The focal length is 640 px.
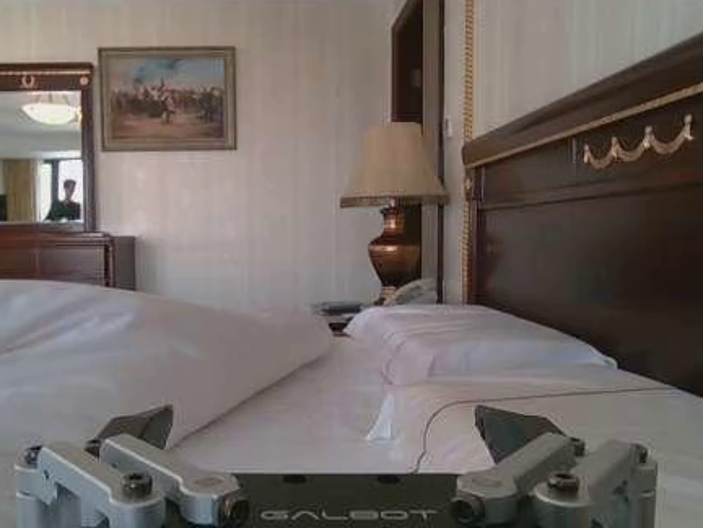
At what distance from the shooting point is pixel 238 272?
12.532 ft

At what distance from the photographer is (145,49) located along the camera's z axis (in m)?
3.68

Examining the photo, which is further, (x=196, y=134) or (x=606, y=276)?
(x=196, y=134)

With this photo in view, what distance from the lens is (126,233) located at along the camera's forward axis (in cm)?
373.1

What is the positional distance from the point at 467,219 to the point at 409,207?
0.68 m

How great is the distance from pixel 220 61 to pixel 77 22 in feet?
2.87

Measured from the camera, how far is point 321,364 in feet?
5.14

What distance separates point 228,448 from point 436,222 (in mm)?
1963

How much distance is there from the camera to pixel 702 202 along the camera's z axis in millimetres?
1030

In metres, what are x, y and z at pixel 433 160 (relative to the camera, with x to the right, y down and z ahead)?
(0.347, -0.444, 2.791)

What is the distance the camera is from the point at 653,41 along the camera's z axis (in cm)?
121.4

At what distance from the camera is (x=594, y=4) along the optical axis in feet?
4.71

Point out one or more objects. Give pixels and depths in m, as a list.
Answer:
- dark headboard [661,219]: 1.135 m
- pillows [474,341]: 1.311 m

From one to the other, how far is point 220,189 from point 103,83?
0.93 meters

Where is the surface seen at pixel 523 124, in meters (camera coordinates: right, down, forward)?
(0.432, -0.353, 1.664)

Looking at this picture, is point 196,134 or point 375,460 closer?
point 375,460

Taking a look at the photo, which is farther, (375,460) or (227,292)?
(227,292)

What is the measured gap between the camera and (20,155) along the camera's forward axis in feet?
11.82
